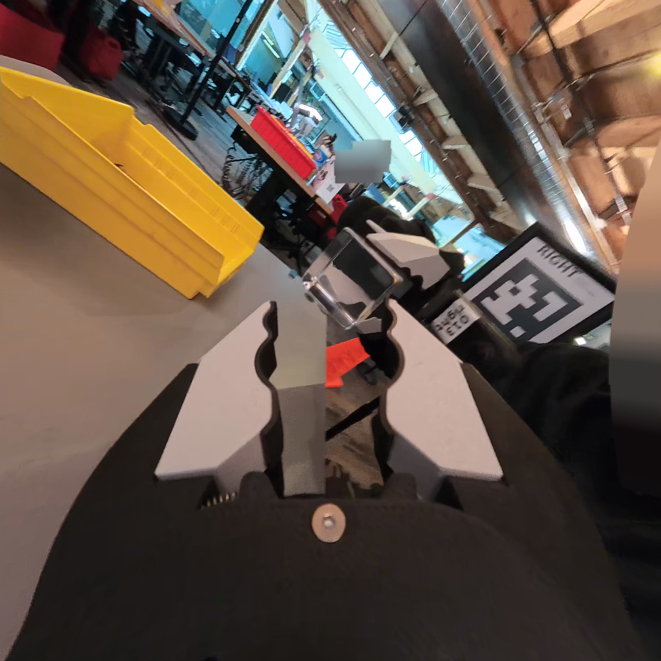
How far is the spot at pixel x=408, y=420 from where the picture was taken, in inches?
2.8in from the camera.
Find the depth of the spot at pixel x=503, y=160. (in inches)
Looks like 150.3in.
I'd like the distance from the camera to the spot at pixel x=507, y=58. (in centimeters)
Around 290.3cm.
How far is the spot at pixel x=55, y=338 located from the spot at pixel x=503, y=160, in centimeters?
Best guess: 501.4cm.
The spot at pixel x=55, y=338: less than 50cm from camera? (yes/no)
yes
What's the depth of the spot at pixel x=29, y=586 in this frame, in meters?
0.167m.
